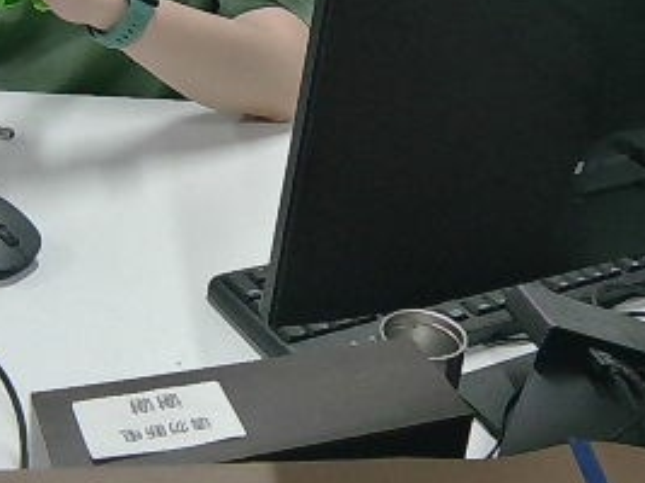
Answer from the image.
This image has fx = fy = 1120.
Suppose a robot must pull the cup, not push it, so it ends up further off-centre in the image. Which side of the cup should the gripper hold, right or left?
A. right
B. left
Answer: A
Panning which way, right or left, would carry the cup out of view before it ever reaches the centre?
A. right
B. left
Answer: B
